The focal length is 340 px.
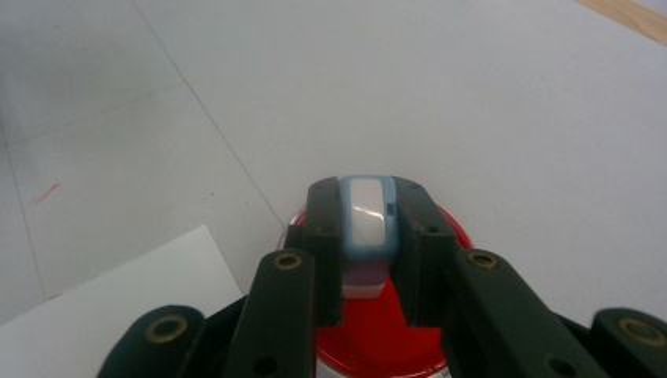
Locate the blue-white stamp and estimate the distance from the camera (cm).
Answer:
(365, 226), 8.6 cm

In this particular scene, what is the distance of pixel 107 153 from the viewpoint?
16.9 cm

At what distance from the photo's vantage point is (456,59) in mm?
224

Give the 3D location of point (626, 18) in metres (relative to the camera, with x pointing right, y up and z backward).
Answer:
(0.259, 0.150, -0.299)

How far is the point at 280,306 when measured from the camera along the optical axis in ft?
0.188

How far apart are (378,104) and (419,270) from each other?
13.9 cm

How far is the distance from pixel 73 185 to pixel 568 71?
0.959ft

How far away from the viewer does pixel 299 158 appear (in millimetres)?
173

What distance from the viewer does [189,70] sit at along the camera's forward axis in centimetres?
20.6

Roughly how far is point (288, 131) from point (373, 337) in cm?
11.1

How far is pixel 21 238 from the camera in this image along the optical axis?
0.467 ft

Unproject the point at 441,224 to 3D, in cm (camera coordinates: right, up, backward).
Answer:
(2.4, -0.8, -7.6)

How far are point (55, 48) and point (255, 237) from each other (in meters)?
0.187

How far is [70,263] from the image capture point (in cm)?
13.8

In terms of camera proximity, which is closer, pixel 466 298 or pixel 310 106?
pixel 466 298

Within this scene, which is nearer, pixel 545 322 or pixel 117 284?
pixel 545 322

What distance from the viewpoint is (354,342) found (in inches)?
4.52

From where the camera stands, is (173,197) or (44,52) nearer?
(173,197)
